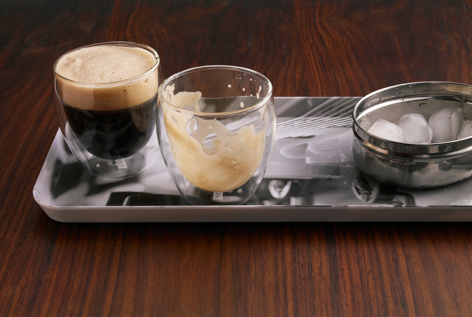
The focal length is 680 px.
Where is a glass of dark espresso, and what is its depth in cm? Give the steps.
Position in the image: (109, 106)
Edges: (103, 43), (116, 177)
Size in the image = √((116 - 103)² + (177 - 43)²) = 135 px
Actual size ≈ 10.2 cm
Depth = focal length × actual size / size in the image = 680 × 10.2 / 135 = 51.4 cm
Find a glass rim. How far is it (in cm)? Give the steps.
Position in the image: (223, 113)
Edges: (157, 90), (272, 92)
Size in the image = √((272 - 157)² + (92 - 90)²) = 115 px
Actual size ≈ 7.9 cm
Depth = focal length × actual size / size in the image = 680 × 7.9 / 115 = 46.7 cm
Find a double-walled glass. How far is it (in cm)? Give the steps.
Position in the image: (216, 132)
Edges: (216, 65), (216, 204)
Size in the image = 204 - 65 = 139 px
Actual size ≈ 9.9 cm
Depth = focal length × actual size / size in the image = 680 × 9.9 / 139 = 48.4 cm
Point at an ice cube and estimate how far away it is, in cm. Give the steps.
Position in the image: (387, 131)
Edges: (372, 125), (404, 136)
Size in the image = √((404 - 372)² + (136 - 125)²) = 34 px
Actual size ≈ 2.6 cm
Depth = focal length × actual size / size in the image = 680 × 2.6 / 34 = 52.0 cm
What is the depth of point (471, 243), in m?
0.457
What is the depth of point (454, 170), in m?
0.480
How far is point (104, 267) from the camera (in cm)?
45.0
